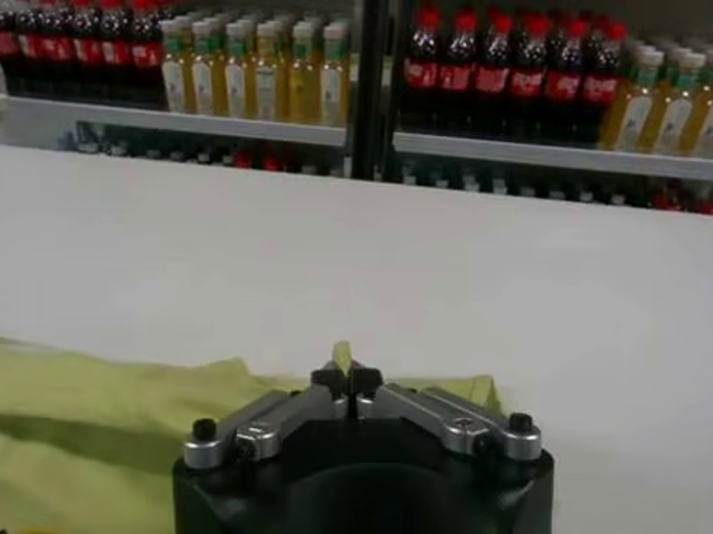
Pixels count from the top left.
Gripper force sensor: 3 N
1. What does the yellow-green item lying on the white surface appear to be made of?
Fabric
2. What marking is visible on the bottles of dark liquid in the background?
They bear red labels with white lettering.
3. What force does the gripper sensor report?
3 N
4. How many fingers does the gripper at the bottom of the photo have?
Two fingers
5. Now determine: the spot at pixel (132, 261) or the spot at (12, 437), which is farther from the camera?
the spot at pixel (132, 261)
